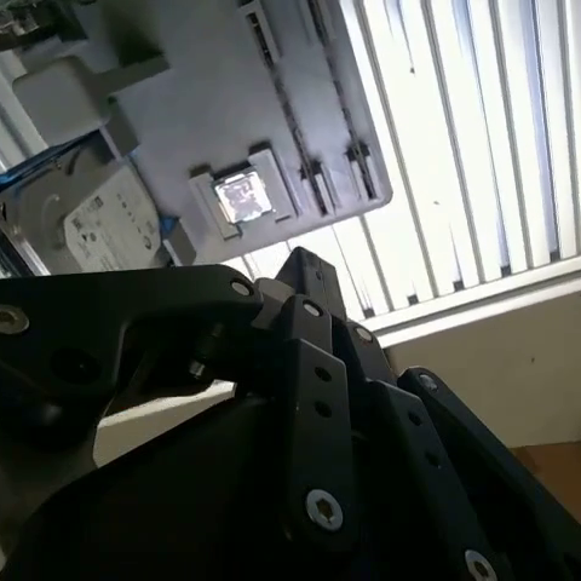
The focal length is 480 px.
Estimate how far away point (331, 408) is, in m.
0.082
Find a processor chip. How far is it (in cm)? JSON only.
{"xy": [240, 193], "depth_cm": 34.7}
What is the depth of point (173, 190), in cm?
35.8
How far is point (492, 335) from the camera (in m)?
0.500
